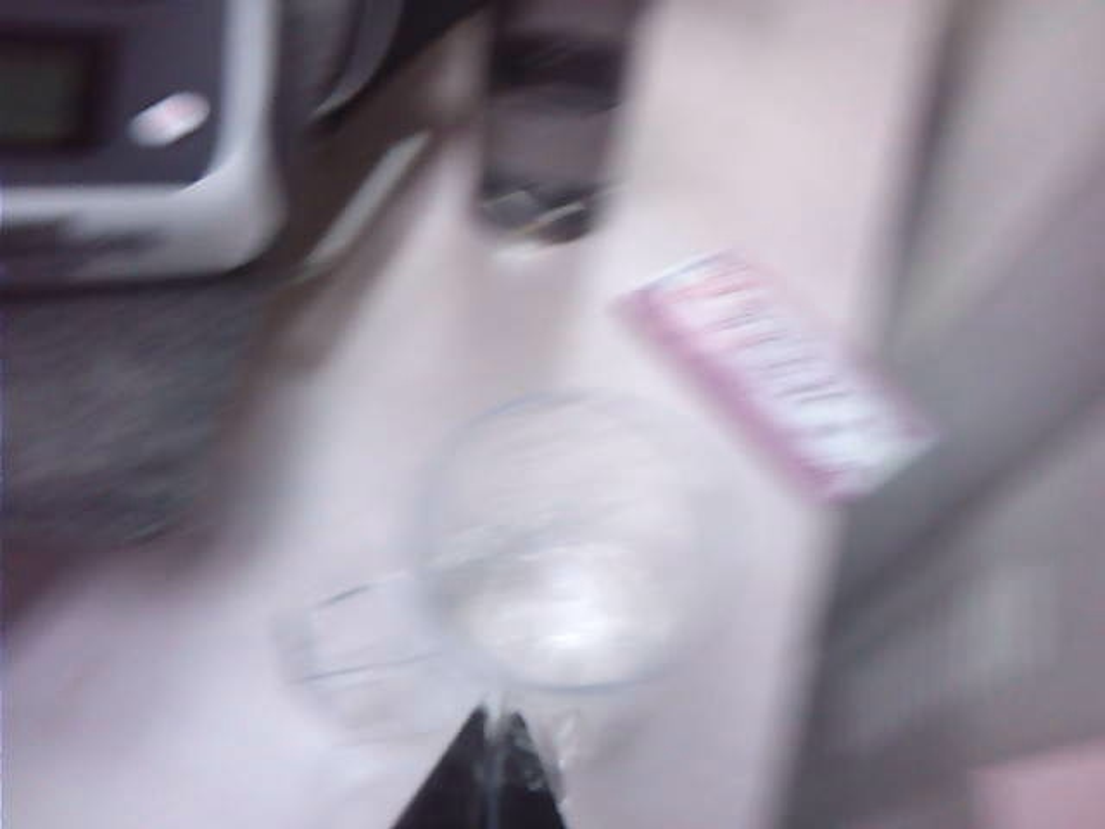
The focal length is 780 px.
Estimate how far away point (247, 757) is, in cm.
23.4
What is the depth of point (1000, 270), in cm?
33.0
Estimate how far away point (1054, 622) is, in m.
0.320
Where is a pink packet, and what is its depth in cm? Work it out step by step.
Position in the image: (781, 379)
Opposite edges: (665, 273), (891, 473)
Size in the image = sqrt((891 - 665)**2 + (473 - 273)**2) = 302 px
True size ~ 13.0 cm
Distance = focal length * true size / size in the image = 780 * 13.0 / 302 = 33.6 cm
